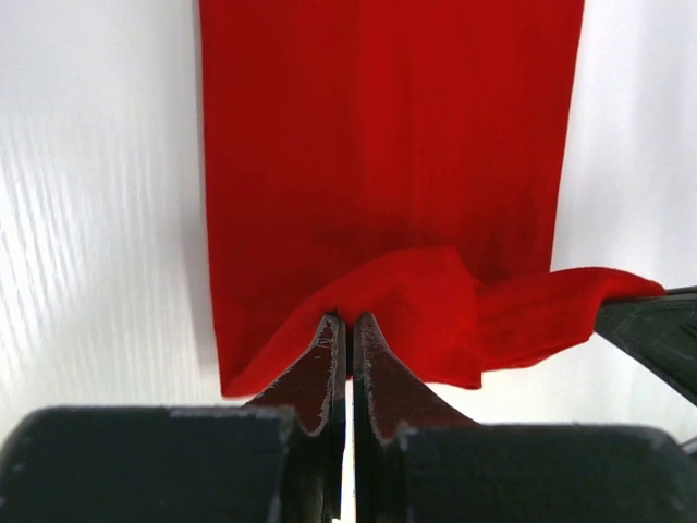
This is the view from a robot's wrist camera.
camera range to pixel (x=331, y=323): 0.126 metres.
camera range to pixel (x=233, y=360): 0.225 metres.
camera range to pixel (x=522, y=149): 0.281 metres.
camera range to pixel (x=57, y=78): 0.181 metres.
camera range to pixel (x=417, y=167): 0.249 metres.
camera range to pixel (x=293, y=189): 0.225 metres.
